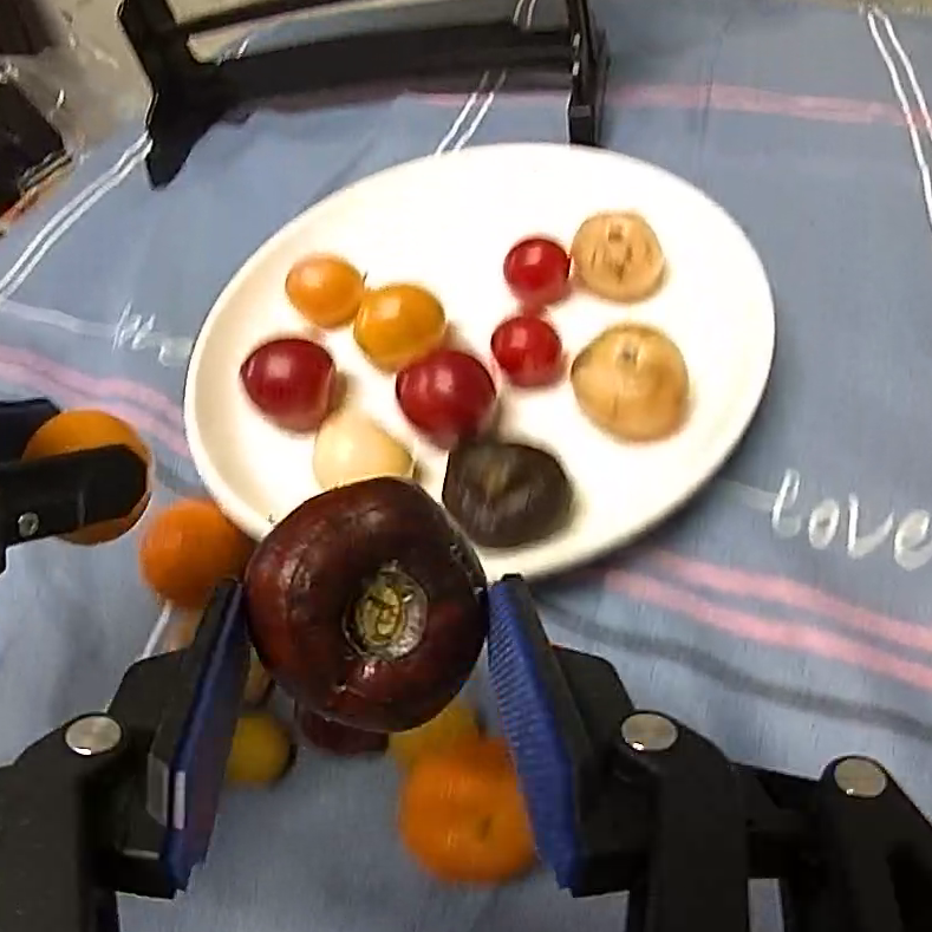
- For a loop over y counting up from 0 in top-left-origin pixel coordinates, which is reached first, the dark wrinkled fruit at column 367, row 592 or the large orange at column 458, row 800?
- the dark wrinkled fruit
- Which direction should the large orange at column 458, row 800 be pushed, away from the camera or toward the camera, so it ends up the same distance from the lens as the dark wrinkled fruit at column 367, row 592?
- toward the camera
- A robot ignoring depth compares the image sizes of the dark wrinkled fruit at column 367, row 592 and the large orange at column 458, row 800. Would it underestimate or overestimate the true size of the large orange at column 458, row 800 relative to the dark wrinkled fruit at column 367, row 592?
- underestimate
